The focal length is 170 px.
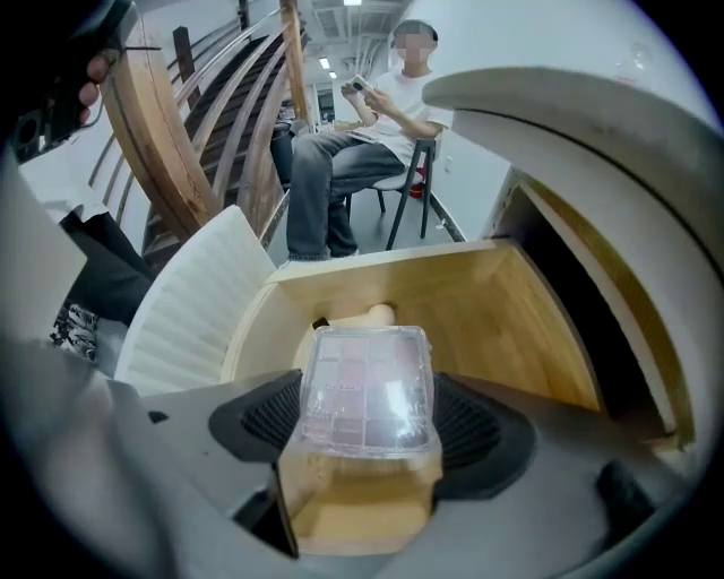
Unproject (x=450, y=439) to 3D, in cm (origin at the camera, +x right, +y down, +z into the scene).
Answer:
(4.0, 7.3, 6.2)

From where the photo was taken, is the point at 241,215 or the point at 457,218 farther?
the point at 457,218

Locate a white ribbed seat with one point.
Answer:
(181, 311)

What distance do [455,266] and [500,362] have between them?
14.5 cm

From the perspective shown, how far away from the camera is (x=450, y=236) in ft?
3.813

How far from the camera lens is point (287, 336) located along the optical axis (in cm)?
18.0

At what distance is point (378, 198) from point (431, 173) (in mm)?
804

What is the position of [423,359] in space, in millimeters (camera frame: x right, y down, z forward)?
(35, 44, 101)

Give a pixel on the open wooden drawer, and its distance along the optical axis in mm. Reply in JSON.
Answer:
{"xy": [509, 311], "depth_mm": 184}

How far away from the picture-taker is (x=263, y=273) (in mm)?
145

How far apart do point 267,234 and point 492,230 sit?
1.362 meters

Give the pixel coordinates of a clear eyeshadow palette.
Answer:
[365,383]

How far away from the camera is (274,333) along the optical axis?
0.511 ft

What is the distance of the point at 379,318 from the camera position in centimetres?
20.2

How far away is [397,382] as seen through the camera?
0.094 meters

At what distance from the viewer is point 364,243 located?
111.5 cm

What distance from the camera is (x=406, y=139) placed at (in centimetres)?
64.8

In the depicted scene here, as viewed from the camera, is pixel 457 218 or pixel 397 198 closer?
pixel 457 218

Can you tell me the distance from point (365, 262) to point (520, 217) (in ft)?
0.657

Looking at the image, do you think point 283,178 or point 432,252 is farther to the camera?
point 283,178
